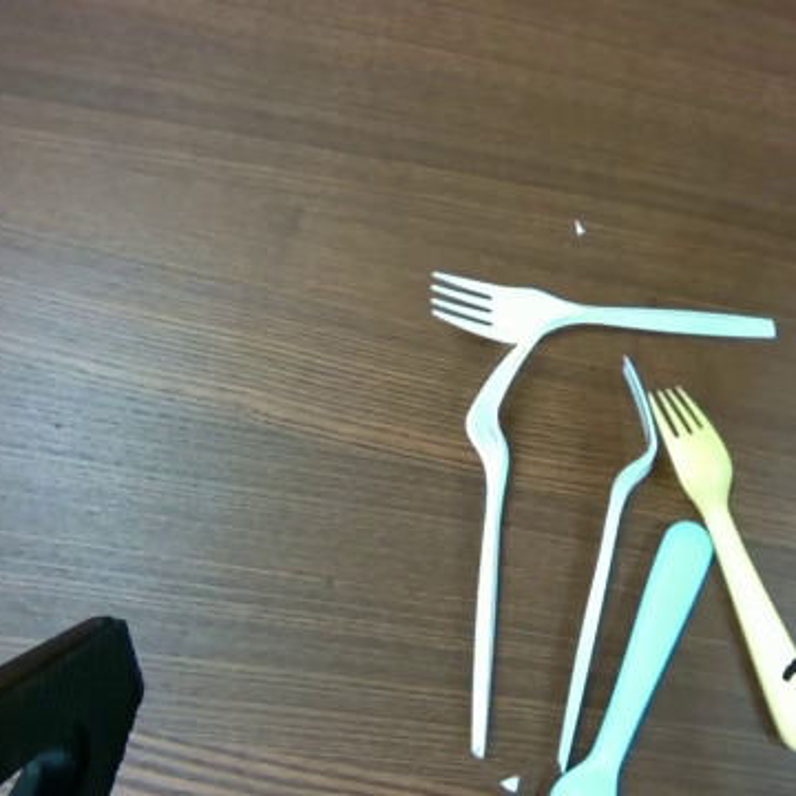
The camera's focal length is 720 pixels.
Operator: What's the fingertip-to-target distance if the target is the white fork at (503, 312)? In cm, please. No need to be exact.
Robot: 24 centimeters
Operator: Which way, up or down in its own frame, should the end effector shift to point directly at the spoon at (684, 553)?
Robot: down
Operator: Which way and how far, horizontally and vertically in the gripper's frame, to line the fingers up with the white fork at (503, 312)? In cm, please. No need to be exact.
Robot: right by 1 centimeter, down by 4 centimeters
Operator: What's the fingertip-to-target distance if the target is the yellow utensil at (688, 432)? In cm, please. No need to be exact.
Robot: 24 centimeters
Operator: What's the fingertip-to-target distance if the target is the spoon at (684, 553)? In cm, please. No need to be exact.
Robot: 23 centimeters
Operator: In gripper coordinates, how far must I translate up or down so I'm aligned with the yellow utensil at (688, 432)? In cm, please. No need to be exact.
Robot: down by 8 centimeters
